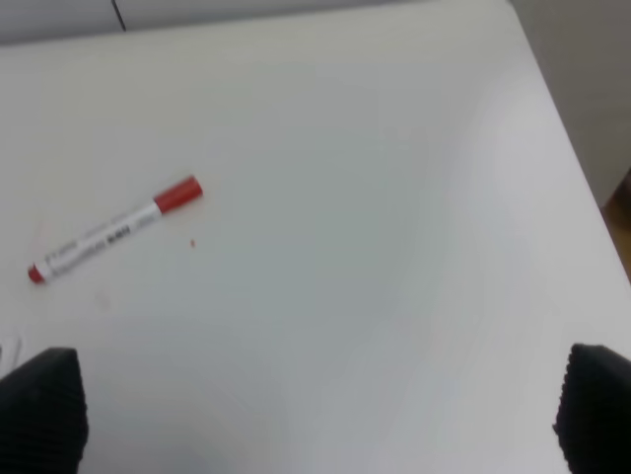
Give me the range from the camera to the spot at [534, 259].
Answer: Somewhere near 42.1 cm.
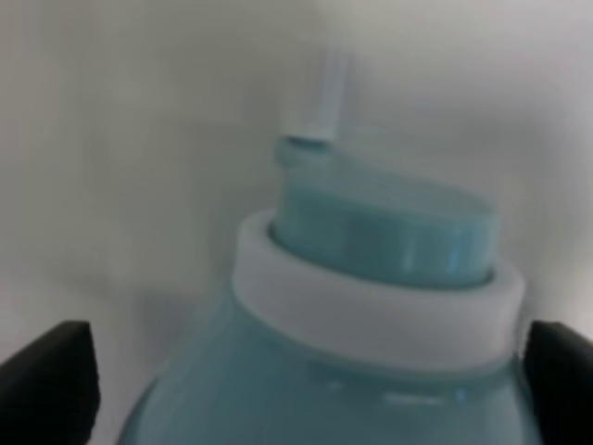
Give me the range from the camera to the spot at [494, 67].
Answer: Somewhere near 12.9 cm.
